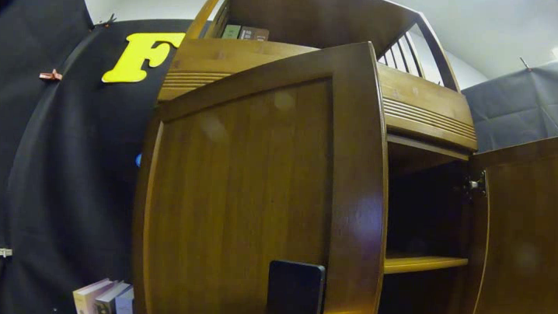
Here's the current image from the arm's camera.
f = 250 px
nearer the camera, point <263, 188> or point <328, 211>: point <328, 211>
point <476, 284> camera distance: 27.3 centimeters
more remote of point <313, 26> and point <94, 229>: point <313, 26>
point <384, 68> farther than point <271, 291> by: 29.7 centimeters
point <271, 291> / point <476, 284> distance: 41.7 centimeters
est. distance point <328, 211> to point <94, 229>: 77.8 centimeters
